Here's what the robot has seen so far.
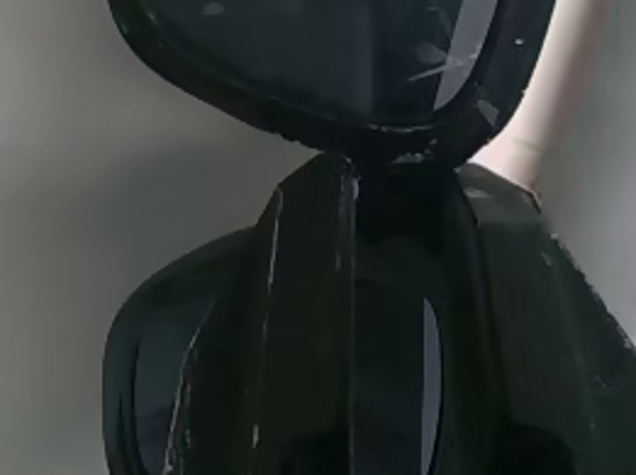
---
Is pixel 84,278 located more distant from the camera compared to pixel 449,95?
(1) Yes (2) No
(1)
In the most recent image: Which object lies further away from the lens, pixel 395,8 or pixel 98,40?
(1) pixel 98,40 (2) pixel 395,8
(1)
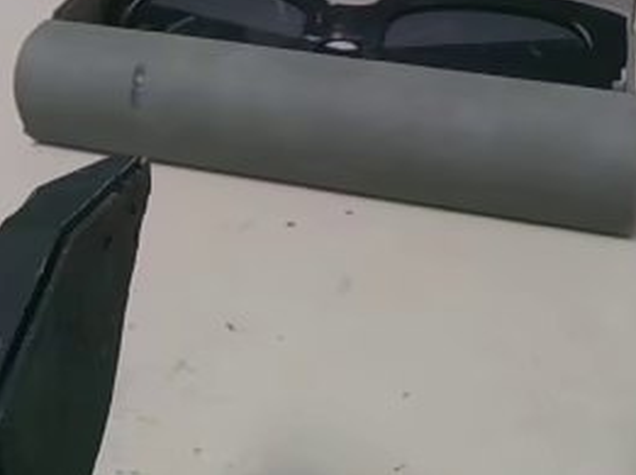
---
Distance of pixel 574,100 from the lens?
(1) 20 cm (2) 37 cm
(1)
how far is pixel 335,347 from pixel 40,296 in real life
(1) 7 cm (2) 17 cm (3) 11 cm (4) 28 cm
(3)
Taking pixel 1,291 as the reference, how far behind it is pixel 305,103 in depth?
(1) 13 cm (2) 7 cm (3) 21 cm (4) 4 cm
(1)
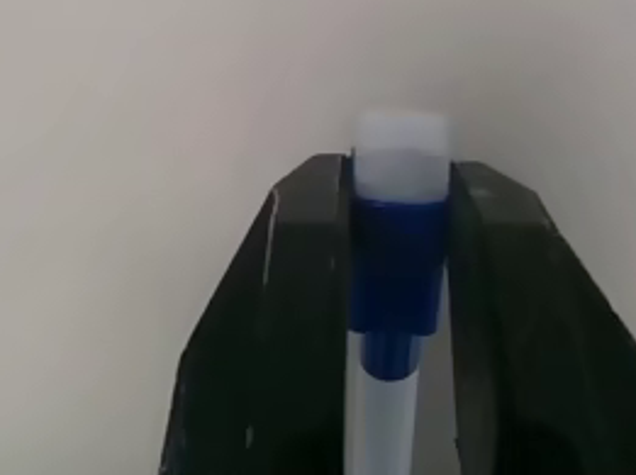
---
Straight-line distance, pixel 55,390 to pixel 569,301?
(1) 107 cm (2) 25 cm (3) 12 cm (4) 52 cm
(3)
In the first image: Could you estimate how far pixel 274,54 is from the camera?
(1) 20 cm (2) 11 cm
(2)
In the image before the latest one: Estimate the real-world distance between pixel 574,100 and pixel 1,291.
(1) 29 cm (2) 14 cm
(2)
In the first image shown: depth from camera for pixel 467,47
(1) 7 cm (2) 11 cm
(2)
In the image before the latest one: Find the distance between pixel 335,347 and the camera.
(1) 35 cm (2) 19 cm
(2)
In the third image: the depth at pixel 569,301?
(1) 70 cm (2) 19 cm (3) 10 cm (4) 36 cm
(3)
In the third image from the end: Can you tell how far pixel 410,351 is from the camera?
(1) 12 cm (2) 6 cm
(1)
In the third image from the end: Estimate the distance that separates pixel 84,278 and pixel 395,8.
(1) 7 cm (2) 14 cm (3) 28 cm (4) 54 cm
(1)
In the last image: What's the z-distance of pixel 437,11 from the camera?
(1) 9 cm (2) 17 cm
(2)
